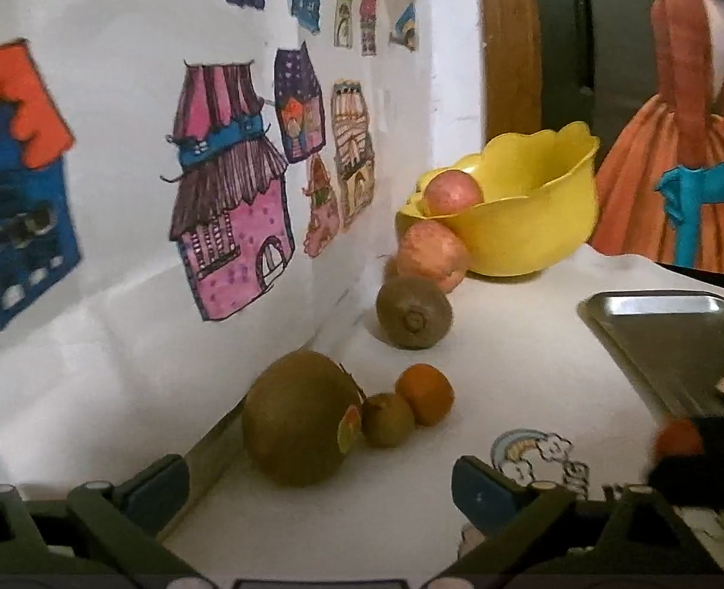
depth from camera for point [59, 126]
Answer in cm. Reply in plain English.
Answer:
Approximately 10.4 centimetres.
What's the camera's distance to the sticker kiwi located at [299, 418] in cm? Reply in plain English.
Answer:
Somewhere near 18.0 centimetres.
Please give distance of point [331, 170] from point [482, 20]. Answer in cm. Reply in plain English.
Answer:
I get 41.4 centimetres.
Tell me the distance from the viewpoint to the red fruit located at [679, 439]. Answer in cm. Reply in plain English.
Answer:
Approximately 11.6 centimetres.
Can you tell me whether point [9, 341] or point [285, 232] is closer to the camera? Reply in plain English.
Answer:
Closer: point [9, 341]
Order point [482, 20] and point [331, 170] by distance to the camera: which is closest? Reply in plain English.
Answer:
Point [331, 170], I think.
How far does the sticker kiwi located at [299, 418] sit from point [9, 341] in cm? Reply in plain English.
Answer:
Looks like 11.9 centimetres.
